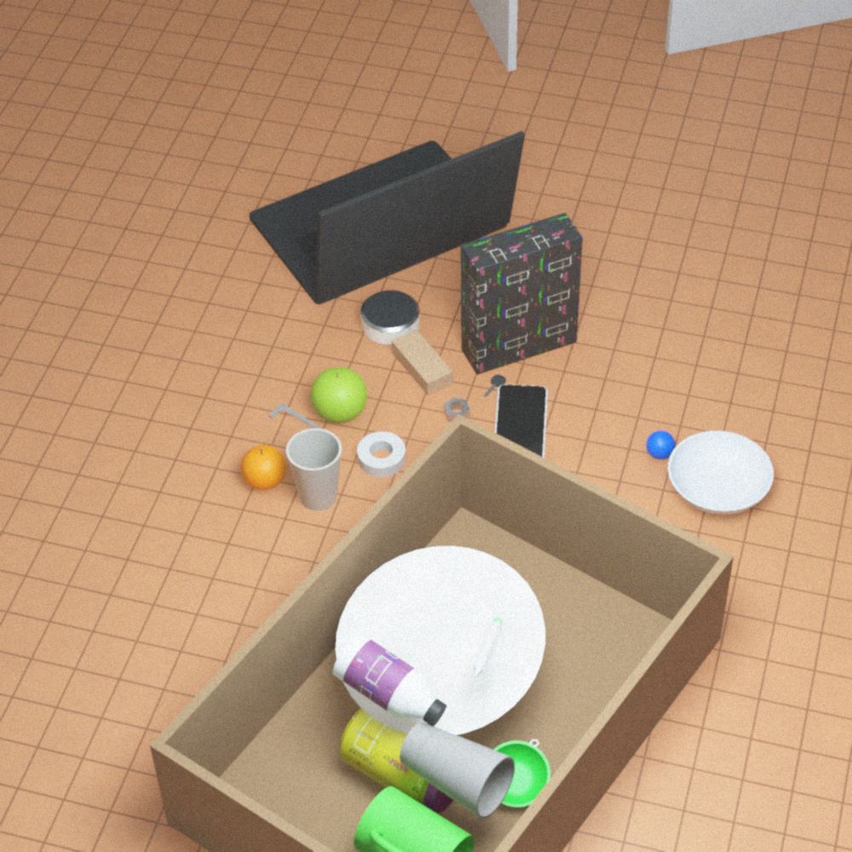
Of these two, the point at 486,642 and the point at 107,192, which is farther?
the point at 107,192

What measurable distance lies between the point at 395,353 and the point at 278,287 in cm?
22.9

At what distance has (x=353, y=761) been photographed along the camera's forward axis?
91.32 inches

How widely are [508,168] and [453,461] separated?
53.7 cm

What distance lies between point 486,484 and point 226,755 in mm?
493

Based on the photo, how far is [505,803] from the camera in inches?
90.87

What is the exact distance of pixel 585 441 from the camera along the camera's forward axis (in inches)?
106.48

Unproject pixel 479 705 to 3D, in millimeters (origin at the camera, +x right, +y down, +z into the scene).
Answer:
(62, 326, 2311)

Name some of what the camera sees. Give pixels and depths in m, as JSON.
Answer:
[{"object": "plate", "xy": [450, 631], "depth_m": 2.375}, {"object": "can", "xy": [389, 316], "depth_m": 2.822}]

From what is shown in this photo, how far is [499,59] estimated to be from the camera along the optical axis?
3262 millimetres

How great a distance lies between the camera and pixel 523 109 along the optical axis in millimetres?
3176

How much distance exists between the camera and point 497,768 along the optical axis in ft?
7.361

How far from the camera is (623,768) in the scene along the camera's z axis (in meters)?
2.357

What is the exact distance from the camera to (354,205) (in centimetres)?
273.2

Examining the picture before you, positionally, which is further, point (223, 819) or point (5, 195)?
point (5, 195)

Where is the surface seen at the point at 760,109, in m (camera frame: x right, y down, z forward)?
(0.536, -0.507, 3.165)

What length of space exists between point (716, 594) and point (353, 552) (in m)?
0.441
